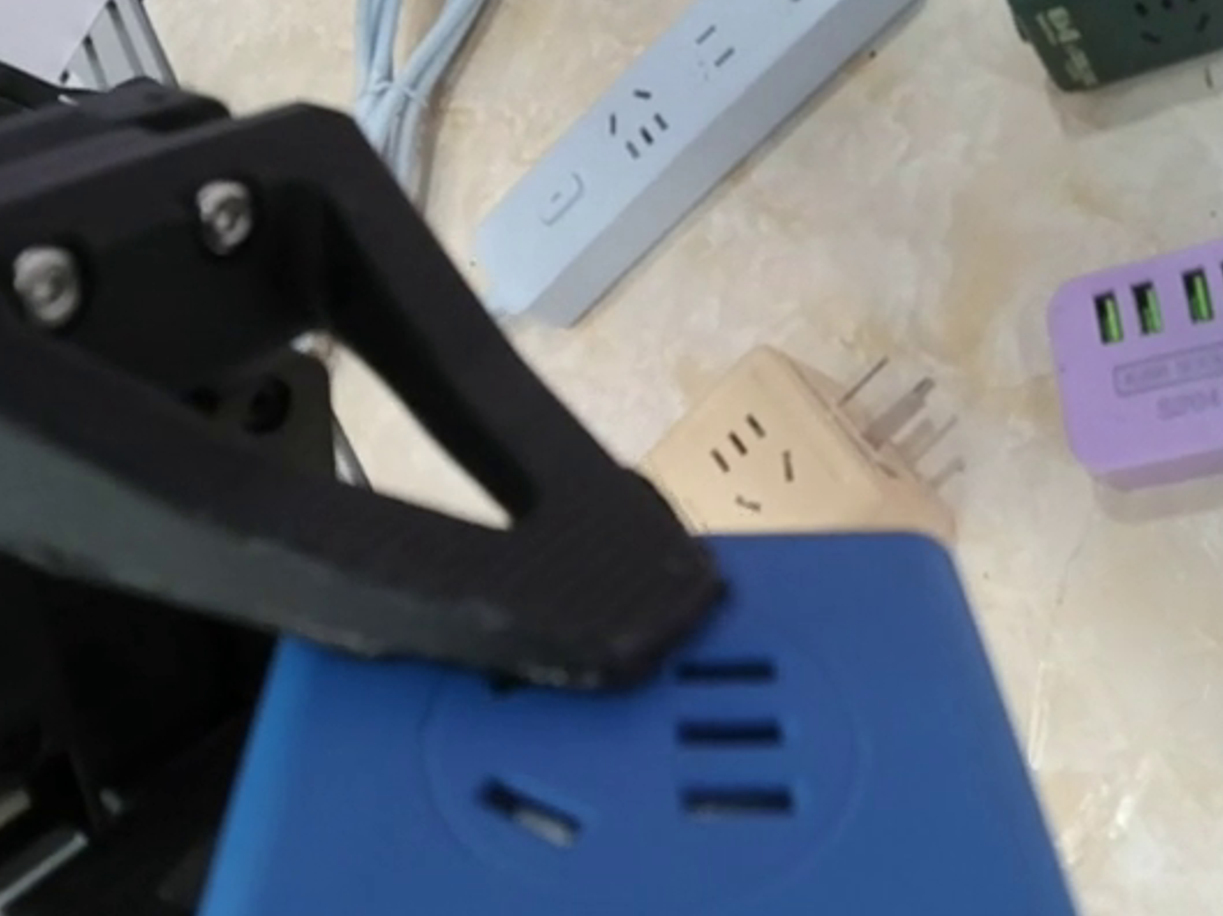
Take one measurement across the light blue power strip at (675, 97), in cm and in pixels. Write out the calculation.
Real size ≈ 4.8 cm
Opposite edges: (638, 58), (736, 163)
Size in the image = sqrt((736 - 638)^2 + (163 - 58)^2) = 144 px
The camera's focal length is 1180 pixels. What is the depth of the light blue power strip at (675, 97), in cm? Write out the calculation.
Distance from the camera = focal length * real size / size in the image = 1180 * 4.8 / 144 = 39.3 cm
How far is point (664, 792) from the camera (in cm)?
7.9
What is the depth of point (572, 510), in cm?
9.9
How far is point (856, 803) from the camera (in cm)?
7.8
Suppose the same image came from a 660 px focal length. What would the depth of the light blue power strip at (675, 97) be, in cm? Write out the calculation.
Distance from the camera = focal length * real size / size in the image = 660 * 4.8 / 144 = 22.0 cm
